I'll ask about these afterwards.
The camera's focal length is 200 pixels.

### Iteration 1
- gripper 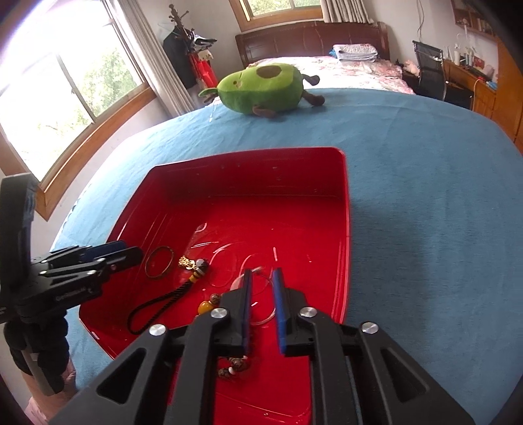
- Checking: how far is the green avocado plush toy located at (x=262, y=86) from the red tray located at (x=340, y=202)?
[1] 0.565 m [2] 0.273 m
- 2
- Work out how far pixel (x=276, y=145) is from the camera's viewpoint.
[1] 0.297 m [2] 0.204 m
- 1
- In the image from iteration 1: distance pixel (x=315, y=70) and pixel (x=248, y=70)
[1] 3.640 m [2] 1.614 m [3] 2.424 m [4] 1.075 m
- 2
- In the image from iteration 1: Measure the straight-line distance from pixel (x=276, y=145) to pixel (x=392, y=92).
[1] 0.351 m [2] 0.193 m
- 1

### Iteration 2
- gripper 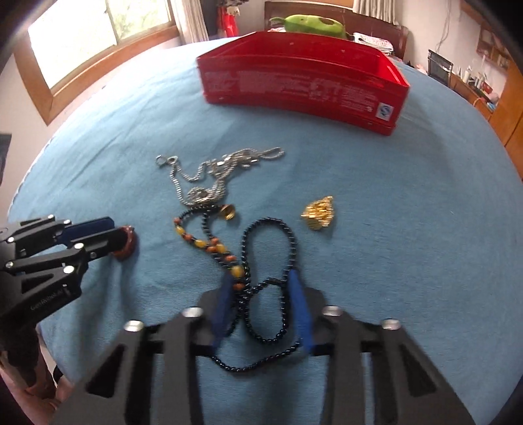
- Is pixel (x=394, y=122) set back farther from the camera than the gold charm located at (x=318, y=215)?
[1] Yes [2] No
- 1
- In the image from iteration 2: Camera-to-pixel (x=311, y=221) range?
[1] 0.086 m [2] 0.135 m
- 2
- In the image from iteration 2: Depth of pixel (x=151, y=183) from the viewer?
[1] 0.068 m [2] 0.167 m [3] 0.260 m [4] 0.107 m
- 2
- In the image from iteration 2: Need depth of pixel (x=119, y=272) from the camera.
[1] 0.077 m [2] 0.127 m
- 2
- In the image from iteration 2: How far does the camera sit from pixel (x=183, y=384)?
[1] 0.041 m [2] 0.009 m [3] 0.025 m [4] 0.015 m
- 1
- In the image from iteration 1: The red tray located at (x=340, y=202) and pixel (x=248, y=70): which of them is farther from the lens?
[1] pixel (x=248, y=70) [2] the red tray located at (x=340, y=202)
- 1
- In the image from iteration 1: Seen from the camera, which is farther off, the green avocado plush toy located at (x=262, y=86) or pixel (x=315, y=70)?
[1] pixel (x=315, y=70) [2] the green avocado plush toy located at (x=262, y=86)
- 1
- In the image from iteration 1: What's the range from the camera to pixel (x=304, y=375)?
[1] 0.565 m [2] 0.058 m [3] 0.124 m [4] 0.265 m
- 3
